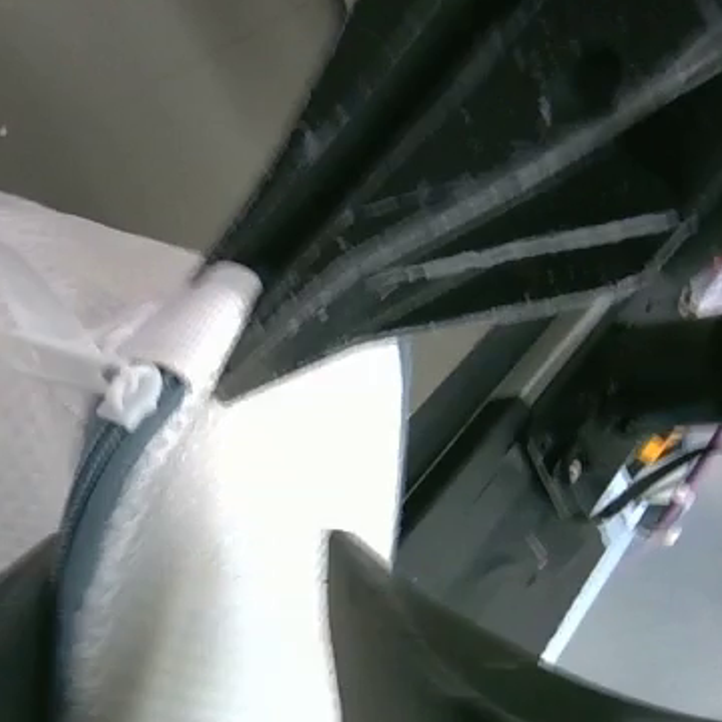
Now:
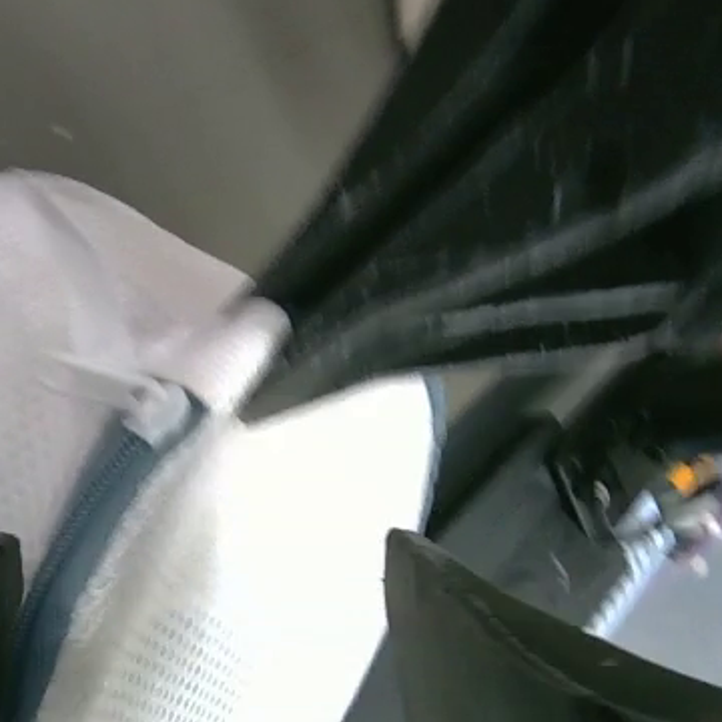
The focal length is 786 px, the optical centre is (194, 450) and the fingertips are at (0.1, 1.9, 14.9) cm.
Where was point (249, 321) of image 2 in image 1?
[218, 287]
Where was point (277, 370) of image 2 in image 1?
[253, 337]
